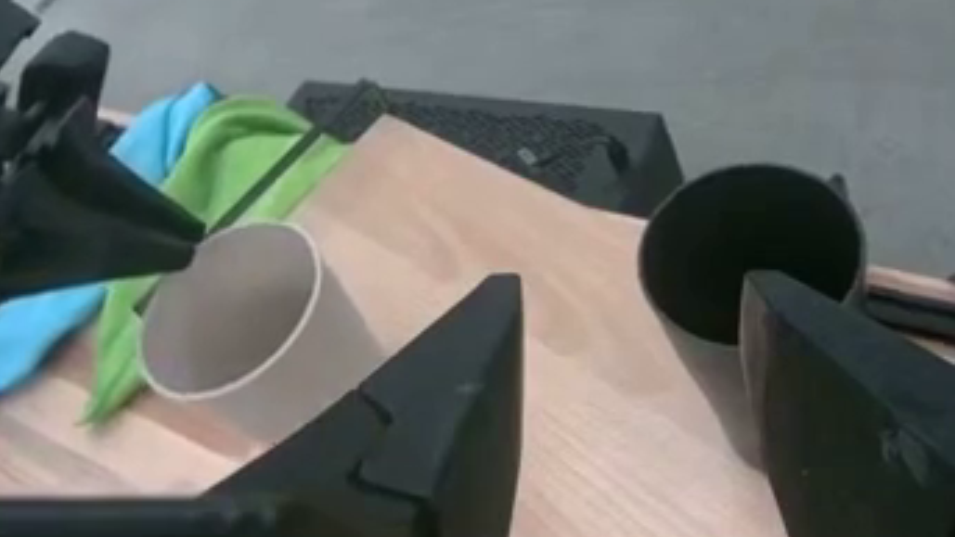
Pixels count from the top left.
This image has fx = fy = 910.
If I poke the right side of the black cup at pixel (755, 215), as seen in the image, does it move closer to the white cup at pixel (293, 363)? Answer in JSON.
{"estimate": "yes"}
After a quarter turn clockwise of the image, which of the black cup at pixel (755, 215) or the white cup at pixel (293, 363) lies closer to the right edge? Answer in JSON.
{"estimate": "the black cup"}
